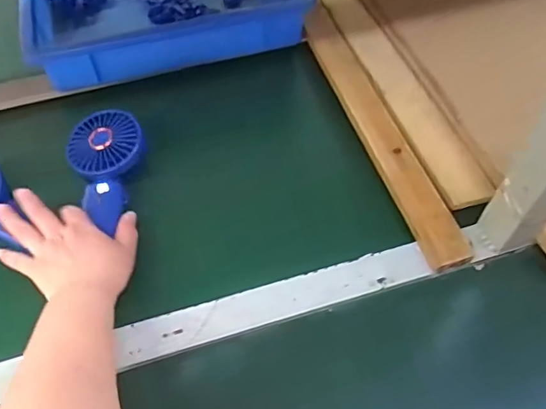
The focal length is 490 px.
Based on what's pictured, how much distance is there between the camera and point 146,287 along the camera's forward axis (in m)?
0.630

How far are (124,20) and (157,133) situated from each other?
216 mm

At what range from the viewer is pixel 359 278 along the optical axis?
1.582ft

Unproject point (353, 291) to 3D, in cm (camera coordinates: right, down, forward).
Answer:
(7.9, 8.7, 48.0)

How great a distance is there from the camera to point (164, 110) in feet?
2.317

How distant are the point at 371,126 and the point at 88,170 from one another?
32.9 centimetres

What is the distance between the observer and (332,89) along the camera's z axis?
2.154 ft

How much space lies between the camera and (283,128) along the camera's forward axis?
652mm

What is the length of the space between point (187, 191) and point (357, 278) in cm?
27.4

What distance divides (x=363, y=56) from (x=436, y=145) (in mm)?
198

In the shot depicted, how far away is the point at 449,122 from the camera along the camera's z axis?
1.983ft

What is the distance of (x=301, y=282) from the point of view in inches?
18.98

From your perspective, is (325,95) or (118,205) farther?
(325,95)

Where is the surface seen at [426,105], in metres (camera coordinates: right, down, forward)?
(0.192, -0.123, 0.633)

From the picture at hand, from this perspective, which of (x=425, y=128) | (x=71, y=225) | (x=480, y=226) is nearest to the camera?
(x=71, y=225)

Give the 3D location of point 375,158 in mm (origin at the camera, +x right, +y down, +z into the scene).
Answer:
(117, -52, 573)

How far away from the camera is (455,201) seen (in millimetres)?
539

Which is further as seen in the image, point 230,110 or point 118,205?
point 230,110

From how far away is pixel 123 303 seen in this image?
61.9cm

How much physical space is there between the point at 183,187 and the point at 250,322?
25.6 cm

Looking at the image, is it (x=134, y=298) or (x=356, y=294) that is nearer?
(x=356, y=294)

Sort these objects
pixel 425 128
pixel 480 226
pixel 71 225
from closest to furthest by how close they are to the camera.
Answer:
pixel 71 225 < pixel 480 226 < pixel 425 128

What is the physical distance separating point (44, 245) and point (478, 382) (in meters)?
0.504
